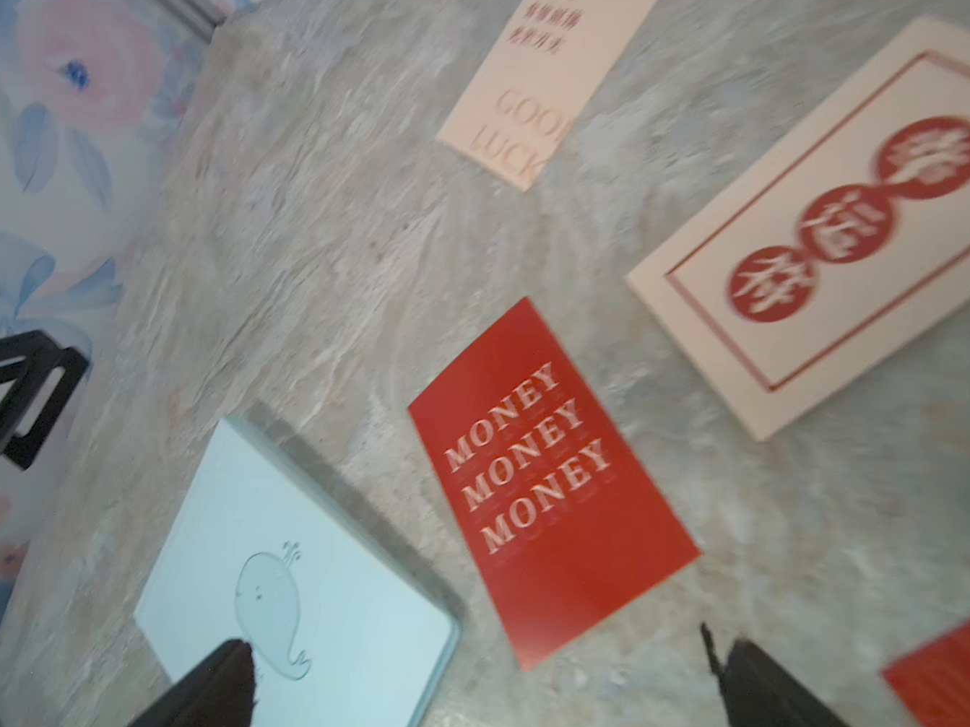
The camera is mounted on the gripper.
how far the red-and-cream card @ (x=953, y=159) from gripper fingers

Roughly 22.7 centimetres.

left or right of the jaws: the pale blue album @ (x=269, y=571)

I'd say left.

How far would the fingers have to move in a straight line to touch the red card @ (x=573, y=528)?

That's about 12.9 centimetres.

Estimate how much forward motion is left before the fingertips draw level with the pale blue album.

About 15.2 centimetres.

